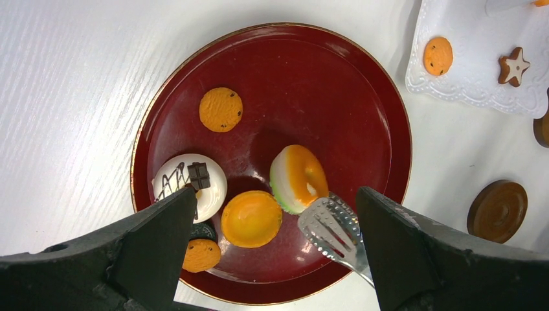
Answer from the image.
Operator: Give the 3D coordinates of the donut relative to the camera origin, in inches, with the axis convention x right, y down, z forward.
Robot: 0.7, 0.8, 9.9
